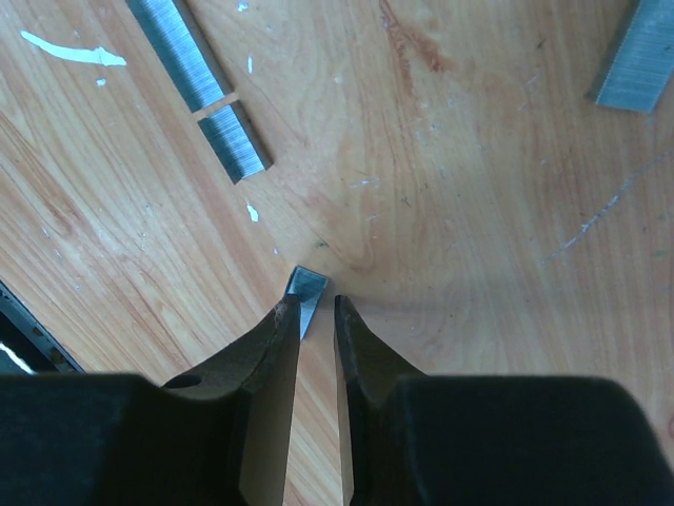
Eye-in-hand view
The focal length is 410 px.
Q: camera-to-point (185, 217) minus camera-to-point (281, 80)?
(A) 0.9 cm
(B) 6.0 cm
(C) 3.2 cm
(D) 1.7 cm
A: C
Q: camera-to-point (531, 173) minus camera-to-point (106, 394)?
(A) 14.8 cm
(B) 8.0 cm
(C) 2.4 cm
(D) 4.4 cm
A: B
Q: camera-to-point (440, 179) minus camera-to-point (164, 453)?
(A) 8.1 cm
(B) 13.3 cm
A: A
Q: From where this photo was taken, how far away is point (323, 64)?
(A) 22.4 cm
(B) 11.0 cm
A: B
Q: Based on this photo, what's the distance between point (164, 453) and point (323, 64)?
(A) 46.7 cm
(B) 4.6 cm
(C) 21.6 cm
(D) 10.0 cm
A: D
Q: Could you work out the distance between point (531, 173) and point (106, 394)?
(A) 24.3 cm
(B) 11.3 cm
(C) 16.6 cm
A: B
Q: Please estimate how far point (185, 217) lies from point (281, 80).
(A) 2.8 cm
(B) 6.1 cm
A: B
